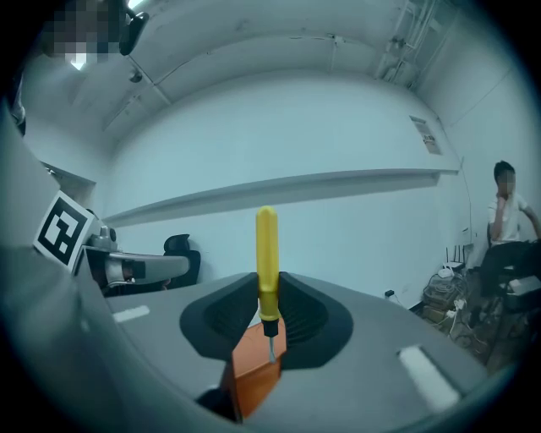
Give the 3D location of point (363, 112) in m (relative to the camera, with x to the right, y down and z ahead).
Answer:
(0.911, -1.004, 0.900)

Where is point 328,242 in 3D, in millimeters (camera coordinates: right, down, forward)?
(434, 218, 906)

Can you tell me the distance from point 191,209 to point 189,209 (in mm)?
20

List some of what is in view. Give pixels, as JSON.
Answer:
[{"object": "yellow-handled screwdriver", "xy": [266, 258]}]

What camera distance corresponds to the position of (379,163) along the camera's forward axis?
0.810 m

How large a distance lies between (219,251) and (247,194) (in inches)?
20.70

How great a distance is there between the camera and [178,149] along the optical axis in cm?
104.6

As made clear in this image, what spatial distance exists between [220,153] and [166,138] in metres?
0.900

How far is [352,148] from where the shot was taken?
2.797 feet

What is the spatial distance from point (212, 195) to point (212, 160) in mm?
299

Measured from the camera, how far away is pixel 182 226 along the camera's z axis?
3.430 ft

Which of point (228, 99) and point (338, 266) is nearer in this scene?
point (338, 266)

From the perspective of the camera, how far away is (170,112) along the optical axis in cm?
122.2

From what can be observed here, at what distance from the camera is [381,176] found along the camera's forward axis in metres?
0.935

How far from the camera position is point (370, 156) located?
32.55 inches

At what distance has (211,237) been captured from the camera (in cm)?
100.5
